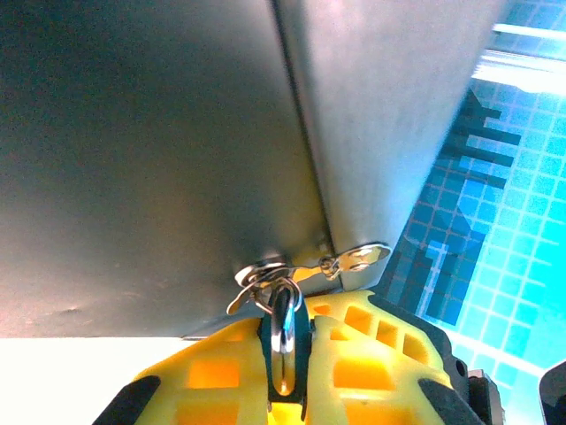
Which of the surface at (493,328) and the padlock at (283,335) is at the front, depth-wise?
The padlock at (283,335)
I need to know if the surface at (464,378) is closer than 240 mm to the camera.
Yes
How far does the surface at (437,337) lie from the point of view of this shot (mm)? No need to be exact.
133 mm
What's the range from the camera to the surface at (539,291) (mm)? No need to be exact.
589 mm
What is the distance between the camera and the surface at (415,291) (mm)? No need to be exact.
651 mm
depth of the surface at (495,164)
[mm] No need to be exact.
644 mm
